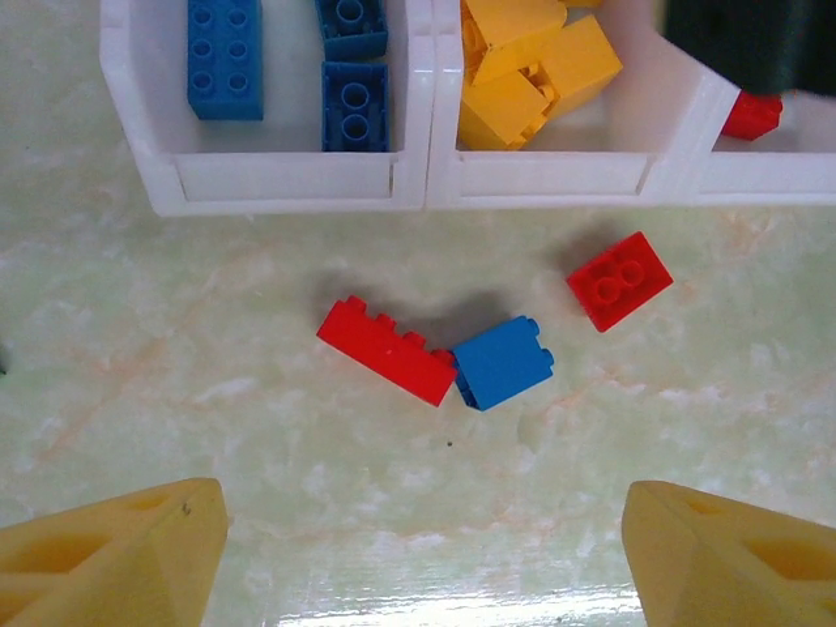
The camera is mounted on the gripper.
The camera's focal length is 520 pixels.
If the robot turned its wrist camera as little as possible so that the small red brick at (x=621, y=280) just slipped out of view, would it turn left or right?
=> Left.
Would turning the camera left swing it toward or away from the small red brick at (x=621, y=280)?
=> Away from.
